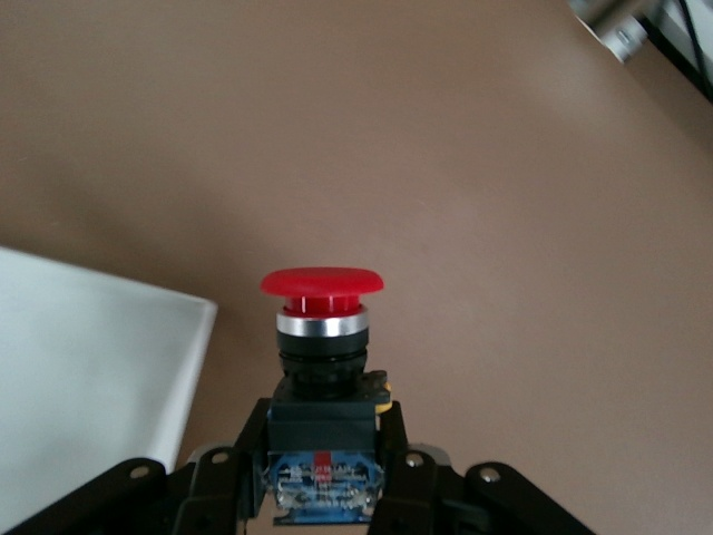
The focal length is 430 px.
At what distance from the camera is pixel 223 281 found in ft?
1.298

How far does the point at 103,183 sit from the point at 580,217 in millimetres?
448

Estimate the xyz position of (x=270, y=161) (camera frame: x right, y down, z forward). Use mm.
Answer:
(-82, -99, 396)

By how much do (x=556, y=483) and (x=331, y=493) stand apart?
379 mm

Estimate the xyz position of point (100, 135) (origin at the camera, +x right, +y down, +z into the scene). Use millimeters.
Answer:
(-234, -121, 386)

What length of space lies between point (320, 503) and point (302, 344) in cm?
4.9

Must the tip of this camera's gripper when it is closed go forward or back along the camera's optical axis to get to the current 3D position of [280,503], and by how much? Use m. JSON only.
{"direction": "back", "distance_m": 0.032}

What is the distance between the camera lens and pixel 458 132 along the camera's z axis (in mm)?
406

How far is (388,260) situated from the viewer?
404 mm

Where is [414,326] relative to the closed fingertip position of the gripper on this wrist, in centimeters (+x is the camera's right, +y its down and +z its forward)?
(6.3, -0.6, 24.4)

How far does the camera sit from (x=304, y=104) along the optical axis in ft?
1.301

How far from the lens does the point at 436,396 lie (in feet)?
1.347

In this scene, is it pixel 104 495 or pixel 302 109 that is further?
pixel 302 109

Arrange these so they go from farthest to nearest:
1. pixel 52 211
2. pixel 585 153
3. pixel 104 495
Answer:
pixel 585 153
pixel 52 211
pixel 104 495

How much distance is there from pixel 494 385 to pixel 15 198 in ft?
1.550

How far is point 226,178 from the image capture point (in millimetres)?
394

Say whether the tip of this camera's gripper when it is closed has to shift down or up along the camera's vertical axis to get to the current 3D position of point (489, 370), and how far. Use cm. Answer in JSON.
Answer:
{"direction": "down", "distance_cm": 3.8}

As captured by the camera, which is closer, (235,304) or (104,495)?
(104,495)

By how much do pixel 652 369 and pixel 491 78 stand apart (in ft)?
1.066

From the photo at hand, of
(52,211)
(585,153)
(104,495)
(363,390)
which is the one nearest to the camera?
(104,495)

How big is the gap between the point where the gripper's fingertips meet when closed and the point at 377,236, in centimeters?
25.7

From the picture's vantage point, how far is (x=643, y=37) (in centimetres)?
41.0

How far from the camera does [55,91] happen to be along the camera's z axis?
382 millimetres

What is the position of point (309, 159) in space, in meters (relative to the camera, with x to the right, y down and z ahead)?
(-0.046, -0.101, 0.398)

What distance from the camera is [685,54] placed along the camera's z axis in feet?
1.338

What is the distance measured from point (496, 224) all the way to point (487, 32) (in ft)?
0.596

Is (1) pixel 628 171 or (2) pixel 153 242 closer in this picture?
(2) pixel 153 242
